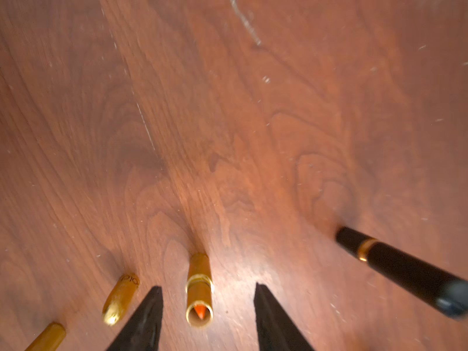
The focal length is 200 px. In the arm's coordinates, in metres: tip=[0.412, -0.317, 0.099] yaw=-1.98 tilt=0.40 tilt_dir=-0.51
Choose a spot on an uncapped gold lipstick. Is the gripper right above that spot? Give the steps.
Uncapped gold lipstick: at (199, 292)
Where the gripper would land: (207, 234)
Gap right in the image ≈ -0.006 m
Gap up in the image ≈ -0.020 m
Image right, in the arm's axes = (cos(yaw), sin(yaw)) = (cos(-1.98), sin(-1.98)) = (-0.398, -0.917)
Image up, in the arm's axes = (-sin(yaw), cos(yaw)) = (0.917, -0.398)
Move = gap right · image right + gap up · image up = -0.006 · (-0.398, -0.917) + (-0.020) · (0.917, -0.398) = (-0.016, 0.013) m
New position = tip + move = (0.412, -0.317) + (-0.016, 0.013) = (0.396, -0.304) m
Distance to move = √((-0.016)² + 0.013²) = 0.021 m
Lined up (within 0.02 m)? 0.021 ≥ 0.02, so no
